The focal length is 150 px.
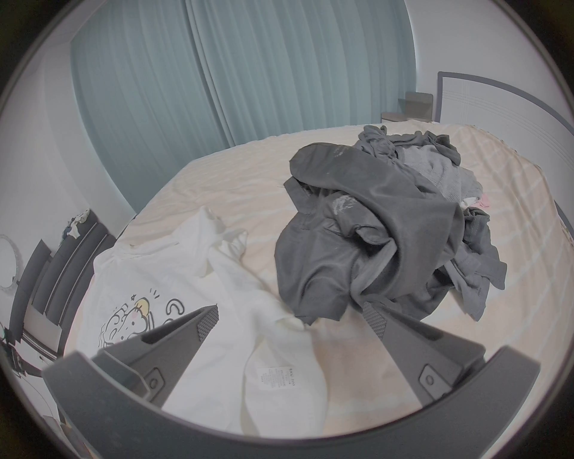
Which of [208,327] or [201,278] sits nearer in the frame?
[208,327]

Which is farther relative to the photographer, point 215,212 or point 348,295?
point 215,212

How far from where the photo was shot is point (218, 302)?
0.597ft

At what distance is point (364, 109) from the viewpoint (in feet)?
3.335

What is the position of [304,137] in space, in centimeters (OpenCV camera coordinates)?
(9.4, -49.4, 74.8)

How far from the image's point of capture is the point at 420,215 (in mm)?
90

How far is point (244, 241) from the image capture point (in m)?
0.269

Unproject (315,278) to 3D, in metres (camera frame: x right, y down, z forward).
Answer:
(0.026, 0.044, 0.135)

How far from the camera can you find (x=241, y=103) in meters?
0.952

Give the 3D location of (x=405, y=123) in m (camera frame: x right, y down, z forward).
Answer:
(0.749, -0.667, 0.701)

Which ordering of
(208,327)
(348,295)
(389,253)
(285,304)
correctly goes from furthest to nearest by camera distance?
(285,304) → (348,295) → (389,253) → (208,327)

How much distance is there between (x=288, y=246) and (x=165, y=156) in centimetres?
169.3

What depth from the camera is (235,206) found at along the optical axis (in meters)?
0.361

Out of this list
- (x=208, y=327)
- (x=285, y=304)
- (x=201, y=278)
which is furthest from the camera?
(x=201, y=278)

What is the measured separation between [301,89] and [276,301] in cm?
136.2

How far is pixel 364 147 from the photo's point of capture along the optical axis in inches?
9.59

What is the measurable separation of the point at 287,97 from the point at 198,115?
2.423 feet

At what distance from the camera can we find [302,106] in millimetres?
1003

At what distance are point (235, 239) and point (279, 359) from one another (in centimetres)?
19.1

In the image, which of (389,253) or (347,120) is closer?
(389,253)

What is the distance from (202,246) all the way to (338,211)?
0.209 meters

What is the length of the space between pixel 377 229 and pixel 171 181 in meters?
1.007

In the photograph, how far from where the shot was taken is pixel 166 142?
3.598 feet
